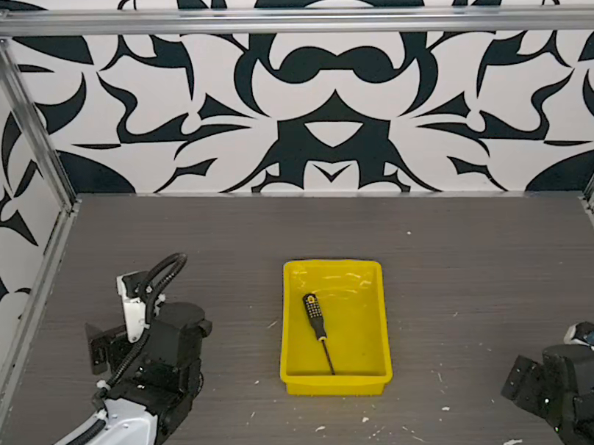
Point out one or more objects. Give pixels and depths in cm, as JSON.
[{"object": "black yellow screwdriver", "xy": [312, 305], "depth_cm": 101.8}, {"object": "yellow plastic bin", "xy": [351, 294], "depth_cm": 107.0}]
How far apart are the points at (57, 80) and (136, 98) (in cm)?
14.5
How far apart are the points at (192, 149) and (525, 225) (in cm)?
74.7
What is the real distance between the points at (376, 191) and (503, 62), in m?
0.383
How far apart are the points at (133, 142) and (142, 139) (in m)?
0.022
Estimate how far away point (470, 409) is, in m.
0.925
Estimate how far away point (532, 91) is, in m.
1.094
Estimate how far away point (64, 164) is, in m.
1.218
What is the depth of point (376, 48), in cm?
101.6
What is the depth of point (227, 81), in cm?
107.0
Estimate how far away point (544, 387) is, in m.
0.764
